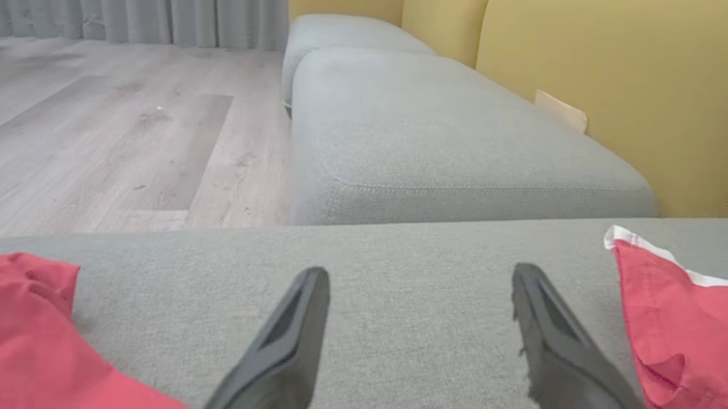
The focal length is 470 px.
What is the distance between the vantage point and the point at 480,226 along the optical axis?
0.454 meters

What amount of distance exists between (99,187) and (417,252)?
4.003ft

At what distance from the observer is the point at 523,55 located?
1296 millimetres

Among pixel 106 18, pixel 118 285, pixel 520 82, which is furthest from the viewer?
pixel 106 18

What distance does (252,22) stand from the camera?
3.580m

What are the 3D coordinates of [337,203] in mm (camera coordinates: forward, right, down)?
(641, -34, -1)

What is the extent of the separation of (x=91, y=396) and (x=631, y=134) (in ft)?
2.964

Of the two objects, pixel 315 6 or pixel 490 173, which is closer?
pixel 490 173

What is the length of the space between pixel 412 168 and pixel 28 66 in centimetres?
272.0

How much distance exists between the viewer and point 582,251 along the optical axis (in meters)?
0.402

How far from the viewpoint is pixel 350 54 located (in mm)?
1375

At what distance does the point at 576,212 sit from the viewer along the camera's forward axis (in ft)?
2.204

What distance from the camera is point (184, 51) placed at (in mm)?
3291

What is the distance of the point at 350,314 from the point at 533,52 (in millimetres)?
1145

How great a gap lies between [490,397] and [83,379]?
20.3 centimetres

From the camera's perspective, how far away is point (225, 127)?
190.7 cm

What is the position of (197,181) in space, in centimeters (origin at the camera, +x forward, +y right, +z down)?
(142.9, -47.4, -6.4)

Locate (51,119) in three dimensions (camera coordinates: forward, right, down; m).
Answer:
(1.851, -1.131, -0.307)

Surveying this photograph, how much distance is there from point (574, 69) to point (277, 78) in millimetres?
2002

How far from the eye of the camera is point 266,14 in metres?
3.574

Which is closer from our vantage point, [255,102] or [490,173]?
[490,173]

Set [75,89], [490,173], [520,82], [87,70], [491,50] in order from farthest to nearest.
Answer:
[87,70] > [75,89] > [491,50] > [520,82] > [490,173]

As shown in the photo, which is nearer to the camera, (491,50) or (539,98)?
(539,98)
